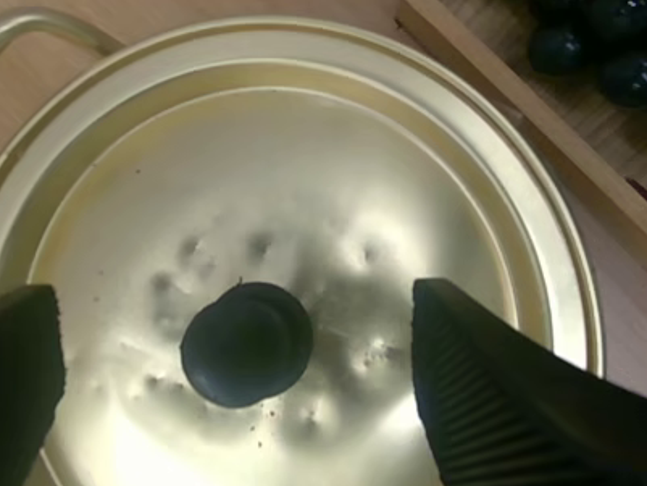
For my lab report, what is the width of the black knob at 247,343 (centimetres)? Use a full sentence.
The black knob at 247,343 has a width of 3.2 centimetres.
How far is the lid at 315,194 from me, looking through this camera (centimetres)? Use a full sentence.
The lid at 315,194 lies at roughly 16.7 centimetres from the camera.
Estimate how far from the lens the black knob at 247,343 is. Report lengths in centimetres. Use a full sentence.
The camera sees the black knob at 247,343 at a depth of 13.5 centimetres.
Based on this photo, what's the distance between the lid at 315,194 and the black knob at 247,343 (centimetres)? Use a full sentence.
The distance separating the lid at 315,194 and the black knob at 247,343 is roughly 4.7 centimetres.
